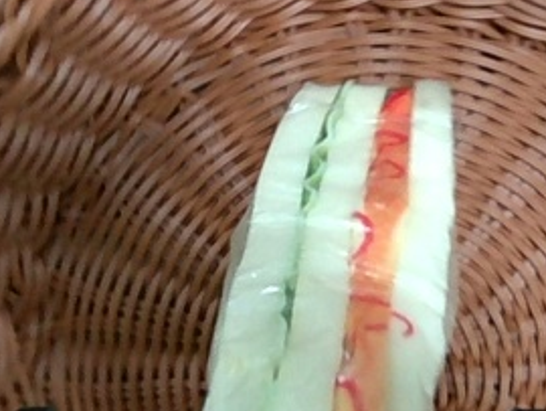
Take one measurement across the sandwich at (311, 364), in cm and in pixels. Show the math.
Actual size ≈ 5.0 cm
Edges: (213, 360), (441, 370)
Size in pixels = √((441 - 213)² + (370 - 360)²) = 228 px
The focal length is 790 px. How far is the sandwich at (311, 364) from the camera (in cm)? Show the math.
Depth = focal length × actual size / size in pixels = 790 × 5.0 / 228 = 17.3 cm
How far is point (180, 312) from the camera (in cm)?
24.7
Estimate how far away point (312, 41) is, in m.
0.243
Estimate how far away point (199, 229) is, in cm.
24.7
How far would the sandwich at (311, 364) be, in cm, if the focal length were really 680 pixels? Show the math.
Depth = focal length × actual size / size in pixels = 680 × 5.0 / 228 = 14.9 cm
